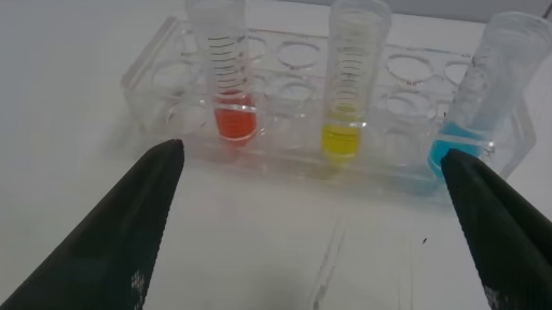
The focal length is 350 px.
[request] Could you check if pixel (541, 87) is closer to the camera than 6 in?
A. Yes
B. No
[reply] B.
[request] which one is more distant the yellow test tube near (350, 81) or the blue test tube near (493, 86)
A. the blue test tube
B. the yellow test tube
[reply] B.
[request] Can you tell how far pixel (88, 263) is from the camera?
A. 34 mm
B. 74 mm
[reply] B.
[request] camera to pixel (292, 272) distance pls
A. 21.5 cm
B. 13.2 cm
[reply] A.
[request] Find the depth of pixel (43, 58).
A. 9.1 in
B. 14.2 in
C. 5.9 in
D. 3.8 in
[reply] B.
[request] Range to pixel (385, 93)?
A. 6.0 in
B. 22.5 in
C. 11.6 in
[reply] C.
